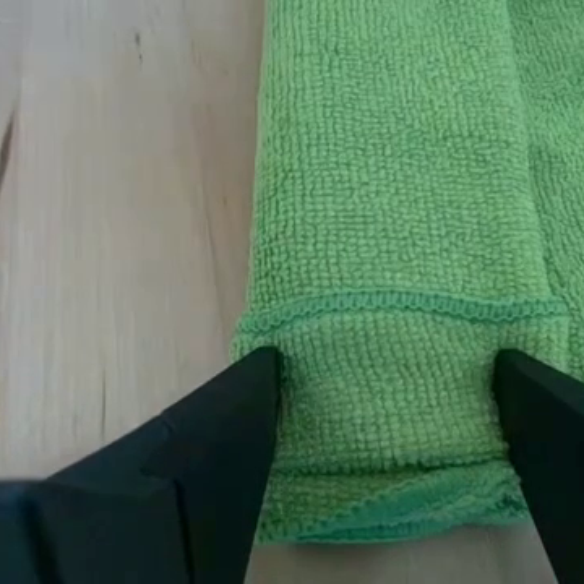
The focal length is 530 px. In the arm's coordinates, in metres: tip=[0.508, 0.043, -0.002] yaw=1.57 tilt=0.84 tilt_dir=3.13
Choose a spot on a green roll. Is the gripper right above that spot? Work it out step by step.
Green roll: at (385, 365)
Going straight down, the gripper lands at: (395, 381)
Error right in the image ~ -0.003 m
Error up in the image ~ 0.002 m
Image right, in the arm's axes = (cos(yaw), sin(yaw)) = (cos(1.57), sin(1.57)) = (0.001, 1.000)
Image up, in the arm's axes = (-sin(yaw), cos(yaw)) = (-1.000, 0.001)
Move = error right * image right + error up * image up = -0.003 * (0.001, 1.000) + 0.002 * (-1.000, 0.001) = (-0.002, -0.003) m
New position = tip + move = (0.508, 0.043) + (-0.002, -0.003) = (0.506, 0.040) m
Distance to move = sqrt((-0.002)**2 + (-0.003)**2) = 0.004 m
Lined up (within 0.02 m)? 0.004 < 0.02, so yes
